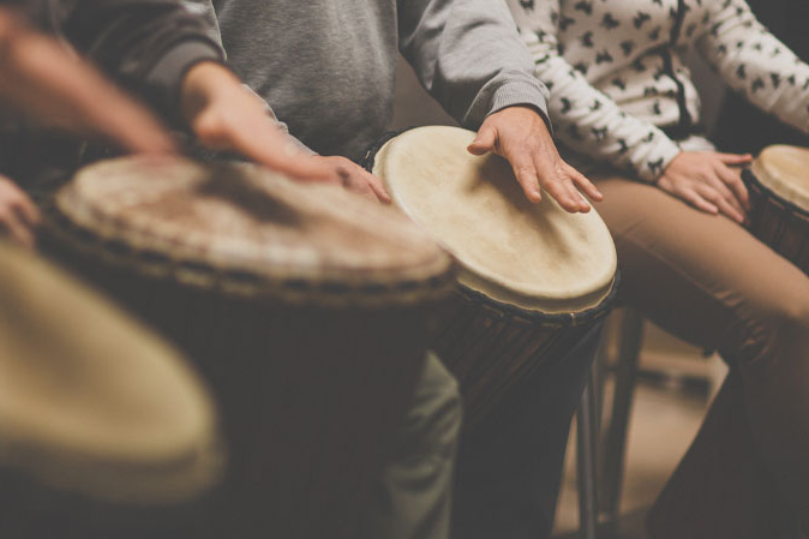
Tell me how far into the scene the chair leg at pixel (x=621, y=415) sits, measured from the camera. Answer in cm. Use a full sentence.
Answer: The camera sees the chair leg at pixel (x=621, y=415) at a depth of 166.9 centimeters.
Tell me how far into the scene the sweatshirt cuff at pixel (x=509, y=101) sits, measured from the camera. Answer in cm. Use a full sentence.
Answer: The camera sees the sweatshirt cuff at pixel (x=509, y=101) at a depth of 125.9 centimeters.
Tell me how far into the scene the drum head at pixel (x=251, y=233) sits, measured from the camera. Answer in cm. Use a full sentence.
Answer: The camera sees the drum head at pixel (x=251, y=233) at a depth of 74.9 centimeters.
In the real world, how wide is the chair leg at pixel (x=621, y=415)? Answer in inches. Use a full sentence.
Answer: The real-world width of the chair leg at pixel (x=621, y=415) is close to 1.0 inches.
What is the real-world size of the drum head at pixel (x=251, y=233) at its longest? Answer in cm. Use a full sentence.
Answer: Along its longest axis, the drum head at pixel (x=251, y=233) measures 27.7 centimeters.
